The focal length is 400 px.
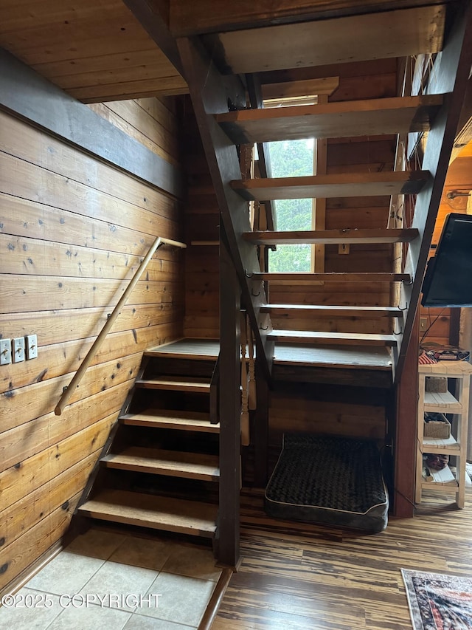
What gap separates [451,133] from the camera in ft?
4.00

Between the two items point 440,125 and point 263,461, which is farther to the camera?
point 263,461

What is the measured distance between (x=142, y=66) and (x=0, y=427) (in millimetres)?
1682

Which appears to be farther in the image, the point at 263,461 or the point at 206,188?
the point at 206,188

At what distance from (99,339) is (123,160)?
1.14 meters

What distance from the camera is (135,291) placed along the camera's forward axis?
279 cm

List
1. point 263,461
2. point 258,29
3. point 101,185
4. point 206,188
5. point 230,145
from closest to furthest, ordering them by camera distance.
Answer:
point 258,29, point 230,145, point 101,185, point 263,461, point 206,188

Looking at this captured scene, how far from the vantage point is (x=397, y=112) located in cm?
128

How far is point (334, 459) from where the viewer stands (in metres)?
2.96

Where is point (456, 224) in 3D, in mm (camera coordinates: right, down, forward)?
(1028, -424, 1885)

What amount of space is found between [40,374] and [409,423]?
85.5 inches

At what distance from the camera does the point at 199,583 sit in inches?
75.5

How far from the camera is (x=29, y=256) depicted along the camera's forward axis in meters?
1.86

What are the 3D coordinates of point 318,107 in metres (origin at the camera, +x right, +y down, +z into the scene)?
(0.26, -0.65, 1.27)

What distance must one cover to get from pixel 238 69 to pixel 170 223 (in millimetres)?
2041

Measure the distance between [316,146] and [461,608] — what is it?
10.3ft

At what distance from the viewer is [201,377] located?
2.88 metres

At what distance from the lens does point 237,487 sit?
6.92 ft

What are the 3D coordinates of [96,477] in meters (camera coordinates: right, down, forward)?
(-0.84, 0.97, 2.41)

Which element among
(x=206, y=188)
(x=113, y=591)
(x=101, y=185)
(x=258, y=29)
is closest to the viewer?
(x=258, y=29)

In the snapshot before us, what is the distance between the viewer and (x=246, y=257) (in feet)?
6.56

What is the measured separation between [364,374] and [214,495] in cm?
130

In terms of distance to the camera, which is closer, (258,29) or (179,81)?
(258,29)
